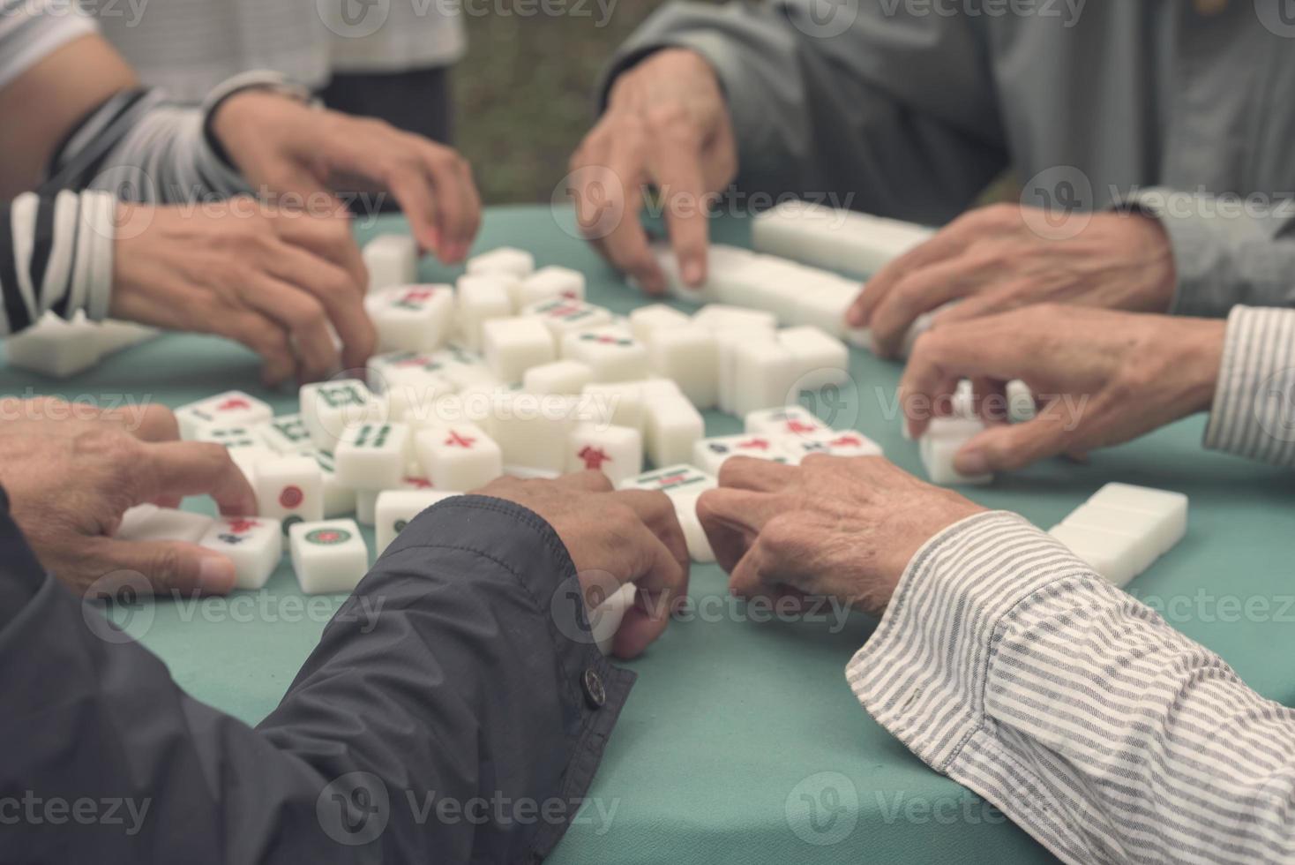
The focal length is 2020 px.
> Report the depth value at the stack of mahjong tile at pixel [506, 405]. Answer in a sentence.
I'd say 32.6 inches.
